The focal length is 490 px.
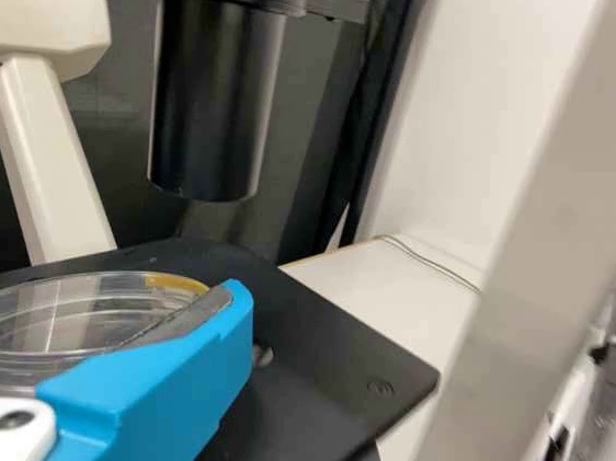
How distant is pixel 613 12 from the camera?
10.8cm

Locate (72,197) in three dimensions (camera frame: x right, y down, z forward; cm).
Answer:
(-13.2, -1.8, 27.6)

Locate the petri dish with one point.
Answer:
(56,307)

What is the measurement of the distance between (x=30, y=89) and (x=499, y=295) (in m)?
0.269

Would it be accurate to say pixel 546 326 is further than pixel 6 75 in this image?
No

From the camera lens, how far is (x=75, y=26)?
299 millimetres

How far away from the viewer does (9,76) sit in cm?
27.1

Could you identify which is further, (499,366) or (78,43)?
(78,43)

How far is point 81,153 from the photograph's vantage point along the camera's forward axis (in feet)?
0.953

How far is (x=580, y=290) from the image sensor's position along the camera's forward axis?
0.117 metres

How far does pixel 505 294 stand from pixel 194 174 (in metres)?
0.104

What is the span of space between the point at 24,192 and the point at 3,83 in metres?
0.062

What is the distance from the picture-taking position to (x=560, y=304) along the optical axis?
121 mm

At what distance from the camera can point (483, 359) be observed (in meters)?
0.136

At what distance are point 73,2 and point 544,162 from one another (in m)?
0.292

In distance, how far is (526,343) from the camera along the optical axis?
0.127 meters

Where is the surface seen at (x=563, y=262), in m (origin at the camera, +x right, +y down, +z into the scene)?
(0.061, 0.008, 0.119)
